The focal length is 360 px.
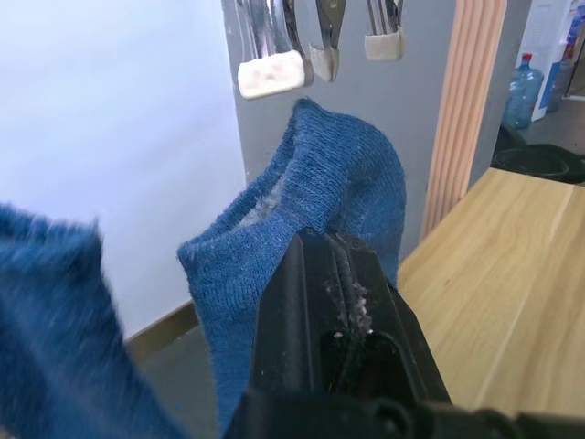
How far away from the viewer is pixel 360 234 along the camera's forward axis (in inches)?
4.85

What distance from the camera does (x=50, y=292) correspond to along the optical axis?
0.318ft

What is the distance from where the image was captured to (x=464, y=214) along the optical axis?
440mm

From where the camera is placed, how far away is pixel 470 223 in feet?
1.38

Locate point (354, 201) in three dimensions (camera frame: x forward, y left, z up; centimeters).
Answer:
(12.0, -2.1, 0.6)

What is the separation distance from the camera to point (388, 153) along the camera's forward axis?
126 mm

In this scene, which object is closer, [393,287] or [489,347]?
[393,287]

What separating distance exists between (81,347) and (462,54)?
0.44 metres

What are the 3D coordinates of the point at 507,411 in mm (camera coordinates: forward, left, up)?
(232, -142, -126)

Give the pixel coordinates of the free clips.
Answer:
(269, 73)

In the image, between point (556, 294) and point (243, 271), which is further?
point (556, 294)

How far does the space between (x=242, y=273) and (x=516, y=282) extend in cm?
31.0

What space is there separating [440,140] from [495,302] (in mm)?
228

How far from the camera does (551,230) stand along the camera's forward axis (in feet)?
1.22

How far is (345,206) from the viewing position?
0.12m

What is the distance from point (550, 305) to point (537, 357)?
55 mm

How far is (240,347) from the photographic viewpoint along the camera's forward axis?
108 millimetres

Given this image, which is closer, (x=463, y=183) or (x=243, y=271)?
(x=243, y=271)
